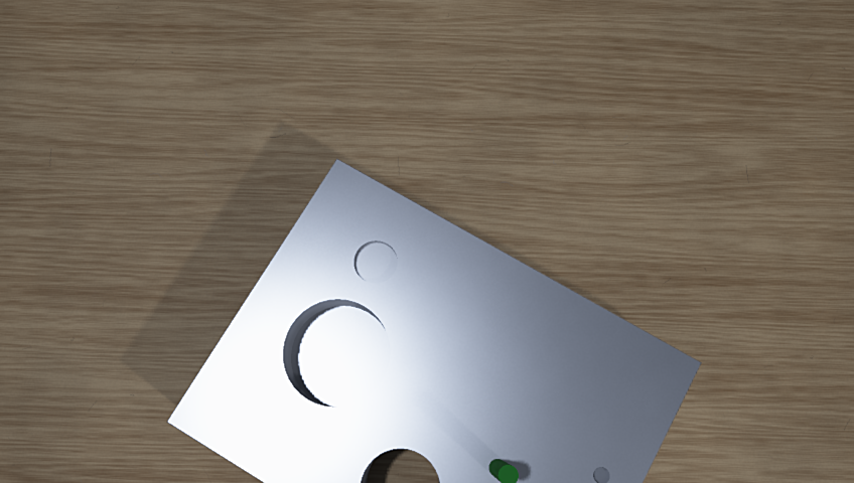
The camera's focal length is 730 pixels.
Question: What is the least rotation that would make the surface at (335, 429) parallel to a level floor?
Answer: 0°

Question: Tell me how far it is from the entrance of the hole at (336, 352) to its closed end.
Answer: 1.9 centimetres

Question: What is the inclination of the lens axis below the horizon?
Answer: 77°

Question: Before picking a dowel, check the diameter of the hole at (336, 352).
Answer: 4.1 centimetres

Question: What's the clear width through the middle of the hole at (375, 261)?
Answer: 1.7 centimetres

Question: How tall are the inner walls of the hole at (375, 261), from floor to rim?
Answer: 0.4 centimetres

